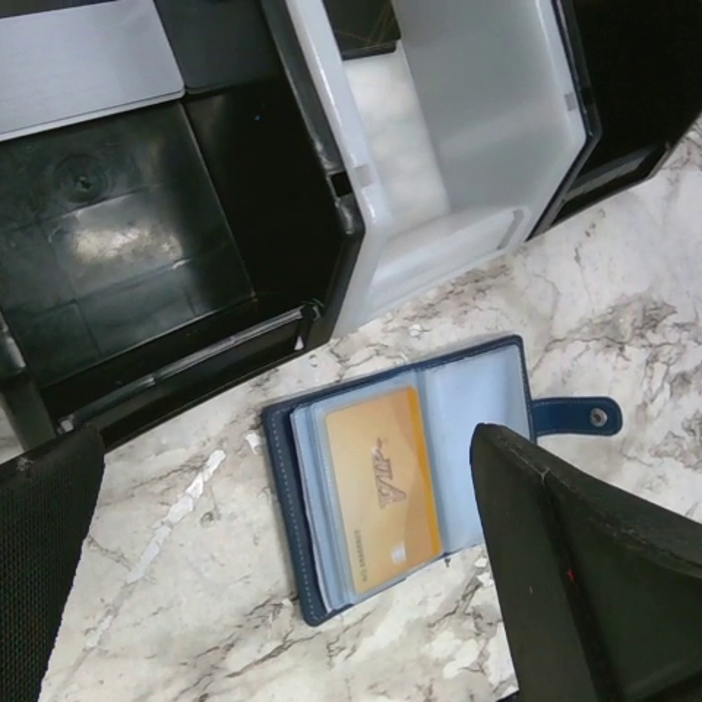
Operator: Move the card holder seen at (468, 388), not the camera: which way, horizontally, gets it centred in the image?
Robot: left
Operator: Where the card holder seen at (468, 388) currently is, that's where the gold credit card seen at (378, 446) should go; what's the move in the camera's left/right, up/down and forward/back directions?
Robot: 49 millimeters to the right, 26 millimeters up, 29 millimeters forward
